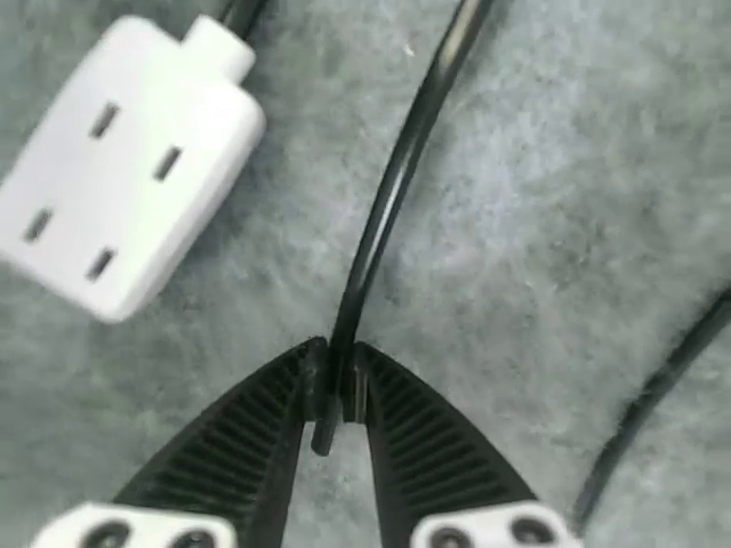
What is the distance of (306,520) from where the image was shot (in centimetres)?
15.1

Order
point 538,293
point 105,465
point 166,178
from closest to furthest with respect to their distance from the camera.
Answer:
point 166,178
point 538,293
point 105,465

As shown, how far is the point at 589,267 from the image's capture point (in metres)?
0.123

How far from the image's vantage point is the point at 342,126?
0.118 metres

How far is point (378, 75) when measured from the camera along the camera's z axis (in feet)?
0.375

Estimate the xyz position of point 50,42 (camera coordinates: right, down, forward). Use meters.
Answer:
(-0.069, -0.051, 0.116)

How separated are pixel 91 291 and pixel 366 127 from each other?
0.221 feet

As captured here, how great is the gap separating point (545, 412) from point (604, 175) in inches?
2.45

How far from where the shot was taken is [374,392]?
0.361ft

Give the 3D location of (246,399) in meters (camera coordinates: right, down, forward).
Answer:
(-0.023, 0.026, 0.103)

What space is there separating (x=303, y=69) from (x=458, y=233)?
0.051m

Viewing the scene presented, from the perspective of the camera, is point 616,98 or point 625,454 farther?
point 625,454

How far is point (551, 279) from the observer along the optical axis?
0.125 metres

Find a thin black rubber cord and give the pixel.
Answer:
[394, 194]

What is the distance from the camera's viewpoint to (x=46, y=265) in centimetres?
10.3

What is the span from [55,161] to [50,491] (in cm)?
10.4

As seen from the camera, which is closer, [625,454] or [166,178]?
[166,178]

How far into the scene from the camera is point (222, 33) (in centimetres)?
10.1
